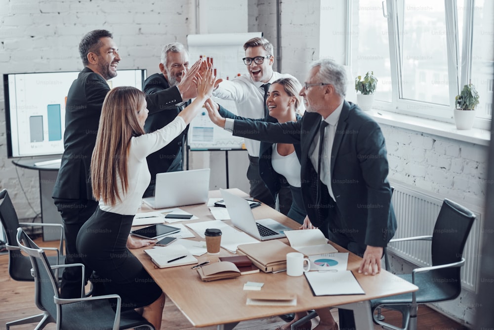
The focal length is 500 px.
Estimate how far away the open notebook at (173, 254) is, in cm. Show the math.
Opposite edges: (144, 250), (197, 262)
Real size ~ 24.4 cm
Size in pixels = sqrt((197 - 144)**2 + (262 - 250)**2) = 54 px
Depth = focal length * real size / size in pixels = 500 * 24.4 / 54 = 225.9 cm
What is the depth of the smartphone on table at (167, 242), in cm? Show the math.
Opposite edges: (155, 245), (176, 238)
Real size ~ 11.1 cm
Size in pixels = sqrt((176 - 155)**2 + (245 - 238)**2) = 22 px
Depth = focal length * real size / size in pixels = 500 * 11.1 / 22 = 252.3 cm
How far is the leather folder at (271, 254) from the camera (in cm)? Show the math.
Opposite edges: (237, 247), (296, 252)
Real size ~ 26.0 cm
Size in pixels = sqrt((296 - 237)**2 + (252 - 247)**2) = 59 px
Depth = focal length * real size / size in pixels = 500 * 26.0 / 59 = 220.3 cm
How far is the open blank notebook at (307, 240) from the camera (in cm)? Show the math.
Opposite edges: (284, 232), (337, 251)
Real size ~ 26.7 cm
Size in pixels = sqrt((337 - 284)**2 + (251 - 232)**2) = 56 px
Depth = focal length * real size / size in pixels = 500 * 26.7 / 56 = 238.4 cm
